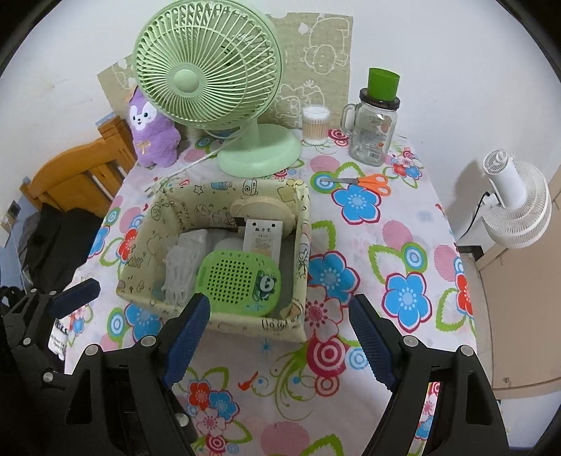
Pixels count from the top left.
Compute the depth of the spot at pixel (273, 373) in camera coordinates.
Answer: 21.8 centimeters.
Tell me how far into the scene the spot at pixel (249, 343) sits, measured from the camera.
Answer: 23.8 centimeters.
closer one? the spot at pixel (261, 274) / the spot at pixel (349, 275)
Answer: The spot at pixel (261, 274).
Can you tell if the spot at pixel (143, 375) is closer to the camera than the spot at pixel (129, 301)?
Answer: Yes.
